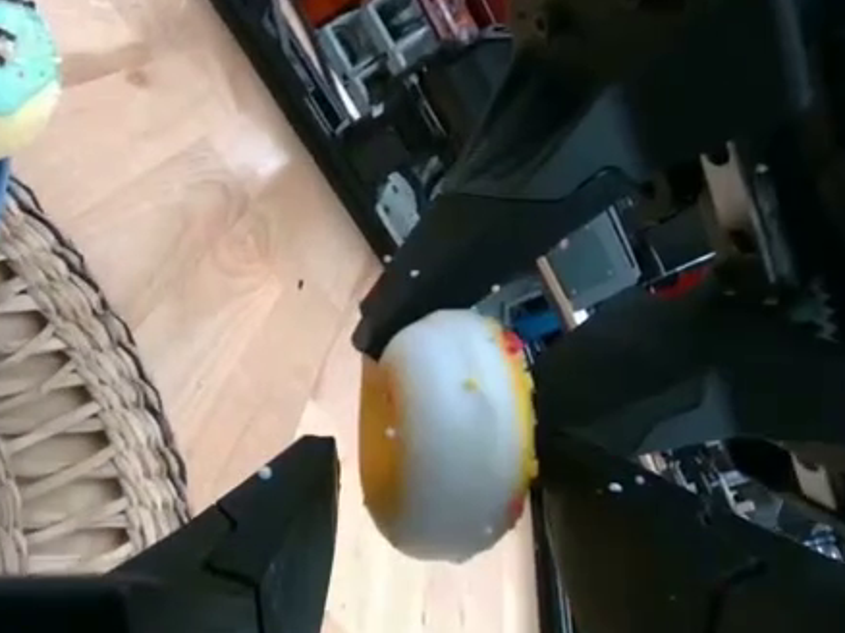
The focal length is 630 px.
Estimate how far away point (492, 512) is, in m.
0.093
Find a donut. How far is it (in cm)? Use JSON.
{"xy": [446, 413], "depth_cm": 8.9}
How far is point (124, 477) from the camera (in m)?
0.209
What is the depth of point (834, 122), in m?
0.099
